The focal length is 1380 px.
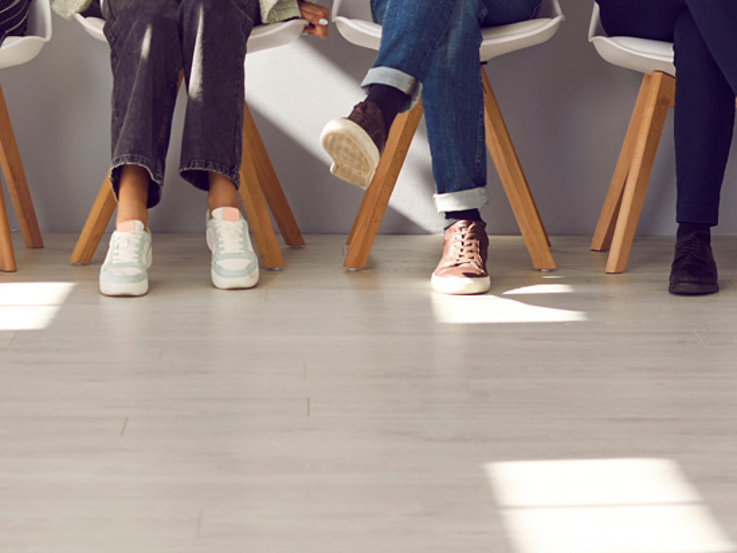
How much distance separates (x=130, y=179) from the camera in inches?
111

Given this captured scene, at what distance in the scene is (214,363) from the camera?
7.31ft

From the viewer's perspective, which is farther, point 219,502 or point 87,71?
point 87,71

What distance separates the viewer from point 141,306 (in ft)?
8.68

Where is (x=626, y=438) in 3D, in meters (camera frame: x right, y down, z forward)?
(0.34, 0.22, 1.88)

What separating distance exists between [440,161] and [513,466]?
4.06ft

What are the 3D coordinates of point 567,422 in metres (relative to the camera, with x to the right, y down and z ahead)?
(0.27, 0.20, 1.95)

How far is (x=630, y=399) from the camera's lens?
207 cm

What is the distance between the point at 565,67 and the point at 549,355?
1377 millimetres

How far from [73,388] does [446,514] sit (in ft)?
2.37

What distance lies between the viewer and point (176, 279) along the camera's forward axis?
9.58ft

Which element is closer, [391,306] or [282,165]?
[391,306]

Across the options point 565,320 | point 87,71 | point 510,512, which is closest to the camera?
point 510,512

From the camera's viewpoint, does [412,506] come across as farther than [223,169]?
No

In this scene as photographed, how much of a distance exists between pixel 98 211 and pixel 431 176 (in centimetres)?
93

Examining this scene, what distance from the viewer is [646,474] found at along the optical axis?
1737 mm

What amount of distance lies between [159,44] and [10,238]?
1.91 feet

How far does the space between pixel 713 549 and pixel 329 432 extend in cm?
56

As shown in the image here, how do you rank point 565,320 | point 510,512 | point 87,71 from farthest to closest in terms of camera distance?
1. point 87,71
2. point 565,320
3. point 510,512

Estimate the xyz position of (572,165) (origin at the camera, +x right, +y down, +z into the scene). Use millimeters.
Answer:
(514, -281, 3546)

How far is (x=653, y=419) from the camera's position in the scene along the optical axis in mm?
1965

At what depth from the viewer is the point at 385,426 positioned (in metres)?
1.91

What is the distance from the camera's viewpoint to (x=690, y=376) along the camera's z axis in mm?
2204
